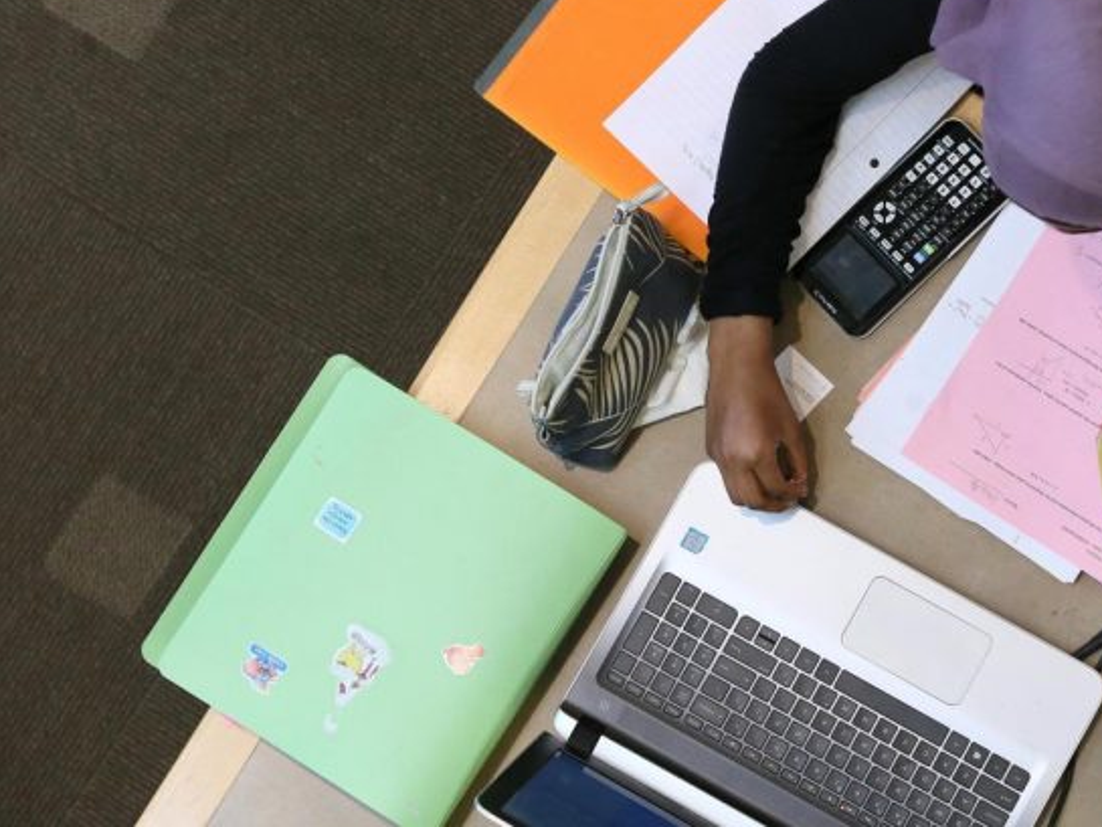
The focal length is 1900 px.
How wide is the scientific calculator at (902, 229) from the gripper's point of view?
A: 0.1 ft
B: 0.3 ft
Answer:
B: 0.3 ft
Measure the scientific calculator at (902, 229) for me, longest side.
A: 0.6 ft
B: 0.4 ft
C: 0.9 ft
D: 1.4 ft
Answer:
A: 0.6 ft
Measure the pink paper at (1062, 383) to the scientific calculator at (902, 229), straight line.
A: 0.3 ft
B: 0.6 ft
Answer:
B: 0.6 ft
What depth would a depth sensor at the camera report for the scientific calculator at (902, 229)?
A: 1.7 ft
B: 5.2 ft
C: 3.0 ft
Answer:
B: 5.2 ft
